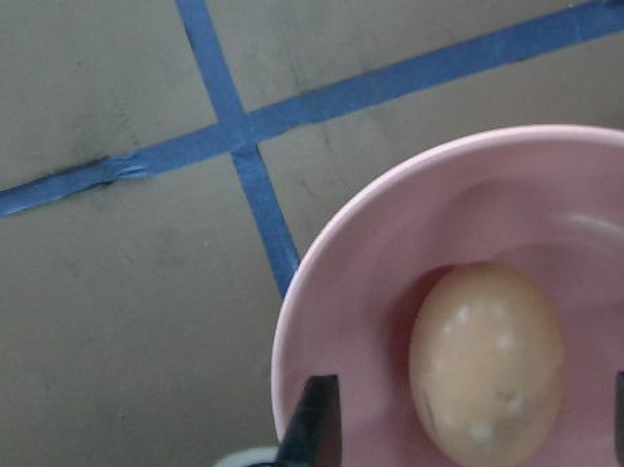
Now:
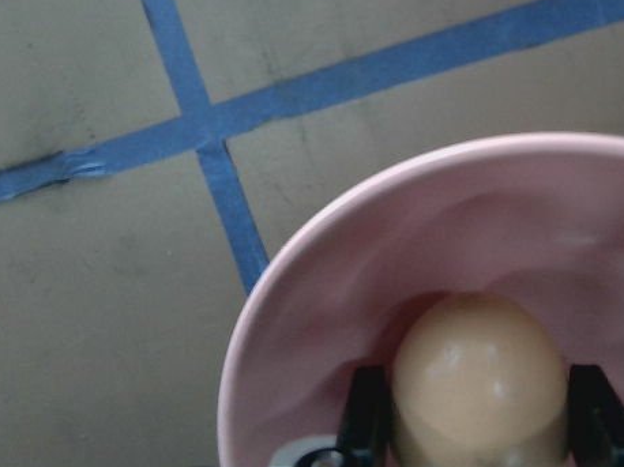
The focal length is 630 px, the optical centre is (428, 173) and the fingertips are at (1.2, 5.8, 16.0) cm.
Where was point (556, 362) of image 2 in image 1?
[553, 320]
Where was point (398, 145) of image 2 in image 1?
[409, 144]
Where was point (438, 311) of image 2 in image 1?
[451, 279]
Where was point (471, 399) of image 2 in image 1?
[481, 355]
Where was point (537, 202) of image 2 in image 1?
[529, 189]
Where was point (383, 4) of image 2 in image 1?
[395, 26]
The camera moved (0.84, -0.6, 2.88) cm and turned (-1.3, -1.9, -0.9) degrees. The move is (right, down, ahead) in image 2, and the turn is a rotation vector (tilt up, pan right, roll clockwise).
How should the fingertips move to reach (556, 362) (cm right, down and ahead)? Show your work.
Match in image 1: (553, 320)
Lens distortion: small
Corrected for the turn = (553, 320) rotated by (1.3, 1.9, 0.9) degrees = (572, 308)
Parallax in y = 308 - 362 = -54 px
Pixels from centre = 308 - 173 = 135 px
Depth = (focal length · move down - pixels from centre · move ahead) / parallax = (630 · (-0.6) - 135 · 2.88) / (-54) = (-378 - 388.8) / (-54) = -766.8 / (-54) = 14.2 cm
Right of the camera = (x - centre x) · depth / focal length = (556 - 428) · 14.2 / 630 = 2.9 cm
Down from the camera = (y - centre y) · depth / focal length = (362 - 173) · 14.2 / 630 = 4.3 cm
Offset = (right, down, depth) - fingertips = (2.9, 4.3, 14.2) - (1.2, 5.8, 16.0) = (1.7, -1.5, -1.8) cm
Between the fingers? maybe
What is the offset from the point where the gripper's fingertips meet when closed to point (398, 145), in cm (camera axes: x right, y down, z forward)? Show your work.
Match in image 1: (409, 144)
Lens distortion: small
Corrected for the turn = (409, 144) rotated by (1.3, 1.9, 0.9) degrees = (430, 130)
Parallax in x = 430 - 398 = 32 px
Pixels from centre = 430 - 428 = 2 px
Depth = (focal length · move right - pixels from centre · move ahead) / parallax = (630 · 0.84 - 2 · 2.88) / 32 = (529.2 - 5.76) / 32 = 523.44 / 32 = 16.4 cm
Right of the camera = (x - centre x) · depth / focal length = (398 - 428) · 16.4 / 630 = -0.8 cm
Down from the camera = (y - centre y) · depth / focal length = (145 - 173) · 16.4 / 630 = -0.7 cm
Offset = (right, down, depth) - fingertips = (-0.8, -0.7, 16.4) - (1.2, 5.8, 16.0) = (-2.0, -6.5, 0.4) cm
Between the fingers? no
